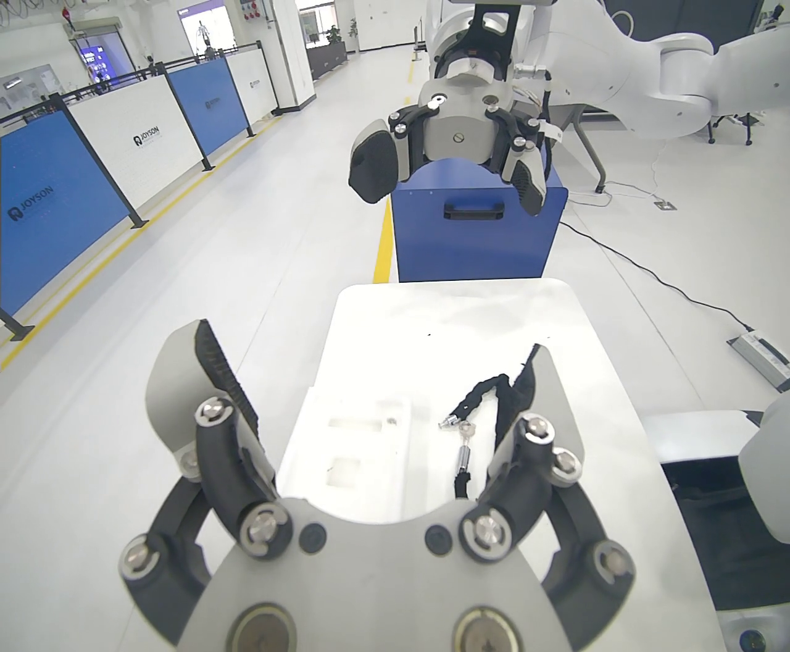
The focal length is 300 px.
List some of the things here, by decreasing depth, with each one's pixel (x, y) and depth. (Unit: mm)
1. white barrier panel: [249, 70]; 4371 mm
2. display screen: [96, 58]; 3714 mm
3. blue barrier panel: [206, 92]; 3605 mm
4. white barrier panel: [139, 131]; 2823 mm

